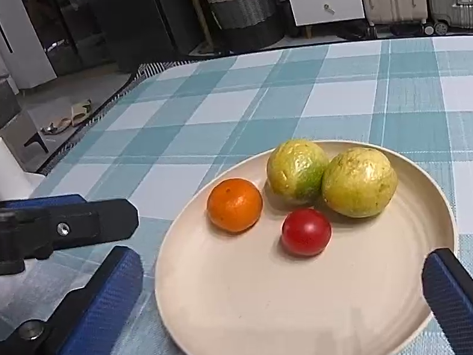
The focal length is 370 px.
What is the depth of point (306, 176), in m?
0.25
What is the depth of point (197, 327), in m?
0.21
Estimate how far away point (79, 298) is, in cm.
8.2
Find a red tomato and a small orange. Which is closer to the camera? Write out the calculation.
Red tomato: at (307, 231), depth ≈ 22.9 cm
Small orange: at (233, 206), depth ≈ 25.9 cm
Depths: 22.9 < 25.9
Closer: red tomato
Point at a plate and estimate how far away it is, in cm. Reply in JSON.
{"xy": [270, 320], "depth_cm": 20.9}
